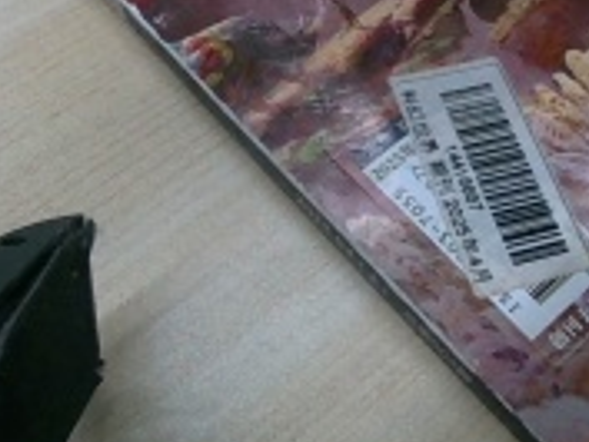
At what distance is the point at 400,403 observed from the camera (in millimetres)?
104

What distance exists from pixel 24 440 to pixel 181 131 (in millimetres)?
64

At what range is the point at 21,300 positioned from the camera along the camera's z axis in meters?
0.073

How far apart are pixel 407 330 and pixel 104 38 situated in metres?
0.076

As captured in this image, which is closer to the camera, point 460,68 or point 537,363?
point 537,363

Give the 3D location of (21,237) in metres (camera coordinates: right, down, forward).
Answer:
(-0.031, 0.002, 0.084)

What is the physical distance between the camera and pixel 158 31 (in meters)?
0.127

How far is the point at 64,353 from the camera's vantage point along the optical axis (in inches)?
3.24

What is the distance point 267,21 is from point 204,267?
0.149 feet

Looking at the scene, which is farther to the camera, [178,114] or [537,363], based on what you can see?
[178,114]

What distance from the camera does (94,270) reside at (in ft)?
0.373

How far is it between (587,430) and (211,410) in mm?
52

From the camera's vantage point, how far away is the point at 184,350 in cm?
10.8

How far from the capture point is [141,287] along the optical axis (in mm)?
112

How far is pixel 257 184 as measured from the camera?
11.9 centimetres

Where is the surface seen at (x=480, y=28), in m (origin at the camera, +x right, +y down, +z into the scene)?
(0.033, -0.034, 0.126)

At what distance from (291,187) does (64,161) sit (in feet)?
0.128

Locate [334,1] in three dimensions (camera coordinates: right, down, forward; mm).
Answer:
(7, -40, 129)

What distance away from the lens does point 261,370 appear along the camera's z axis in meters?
0.107

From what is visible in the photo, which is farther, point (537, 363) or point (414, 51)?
point (414, 51)

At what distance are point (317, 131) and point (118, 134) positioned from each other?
35mm
